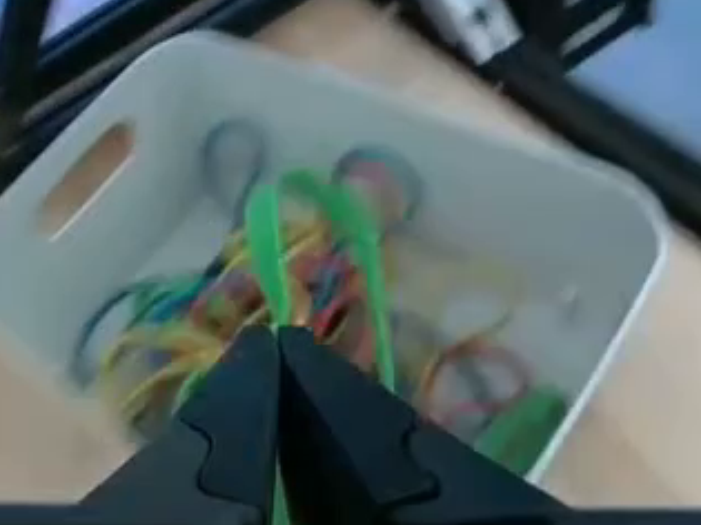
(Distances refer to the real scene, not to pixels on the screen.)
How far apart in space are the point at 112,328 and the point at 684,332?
0.212 meters

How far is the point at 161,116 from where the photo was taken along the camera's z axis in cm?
27.5

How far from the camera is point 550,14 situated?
1.543 feet

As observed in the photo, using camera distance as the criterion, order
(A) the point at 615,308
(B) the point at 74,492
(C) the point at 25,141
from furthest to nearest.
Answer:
1. (C) the point at 25,141
2. (B) the point at 74,492
3. (A) the point at 615,308

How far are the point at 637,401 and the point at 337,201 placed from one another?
124 millimetres

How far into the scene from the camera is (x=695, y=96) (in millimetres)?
1177

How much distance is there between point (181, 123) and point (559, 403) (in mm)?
172

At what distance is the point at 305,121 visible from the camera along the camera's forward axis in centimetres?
27.4

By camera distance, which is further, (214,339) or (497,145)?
(214,339)

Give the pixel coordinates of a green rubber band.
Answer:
(270, 254)

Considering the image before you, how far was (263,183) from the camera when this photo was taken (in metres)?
0.313

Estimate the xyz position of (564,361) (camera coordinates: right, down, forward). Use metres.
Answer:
(0.069, 0.033, 0.260)

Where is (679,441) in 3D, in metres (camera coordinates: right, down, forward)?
(0.099, 0.055, 0.245)

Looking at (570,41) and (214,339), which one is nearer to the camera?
(214,339)

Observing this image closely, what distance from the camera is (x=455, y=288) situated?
28.2 cm

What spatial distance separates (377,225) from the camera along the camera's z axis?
0.973 ft

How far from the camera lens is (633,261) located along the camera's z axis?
21.7 cm

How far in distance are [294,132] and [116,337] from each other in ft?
0.366
